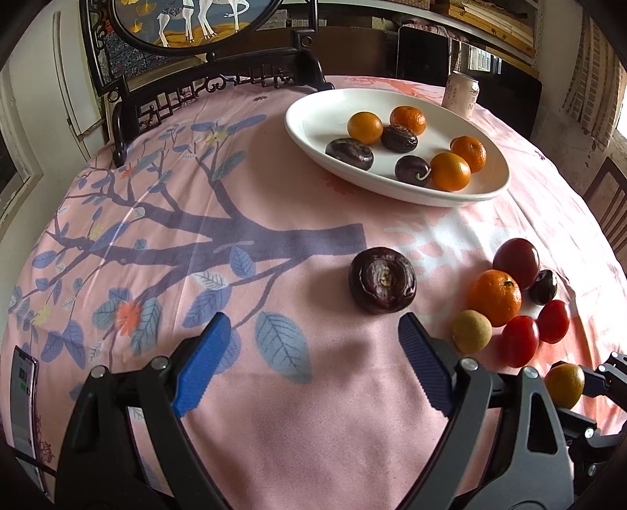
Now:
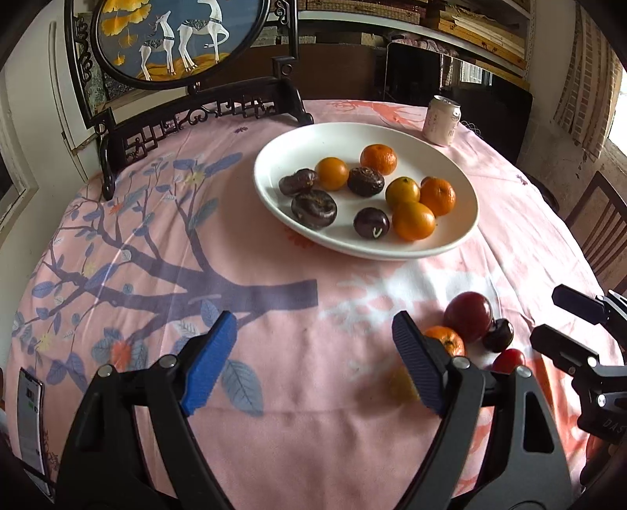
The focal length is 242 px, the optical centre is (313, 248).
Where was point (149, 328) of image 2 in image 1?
[164, 283]
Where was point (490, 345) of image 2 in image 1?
[536, 297]
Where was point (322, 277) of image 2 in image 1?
[367, 222]
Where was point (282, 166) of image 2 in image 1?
[311, 123]
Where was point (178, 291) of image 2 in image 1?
[202, 240]
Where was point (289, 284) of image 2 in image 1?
[332, 228]
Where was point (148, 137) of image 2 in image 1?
[163, 105]
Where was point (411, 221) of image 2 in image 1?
[451, 169]
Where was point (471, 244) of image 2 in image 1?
[503, 204]
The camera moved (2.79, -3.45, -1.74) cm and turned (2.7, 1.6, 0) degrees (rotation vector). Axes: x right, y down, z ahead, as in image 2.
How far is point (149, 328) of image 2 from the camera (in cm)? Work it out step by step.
Match in image 1: (164, 283)
Lens distortion: too large to triangulate
Depth by eye ~ 15.7 cm
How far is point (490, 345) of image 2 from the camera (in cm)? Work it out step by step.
Match in image 1: (536, 297)
Lens distortion: too large to triangulate
Depth by eye ~ 14.1 cm
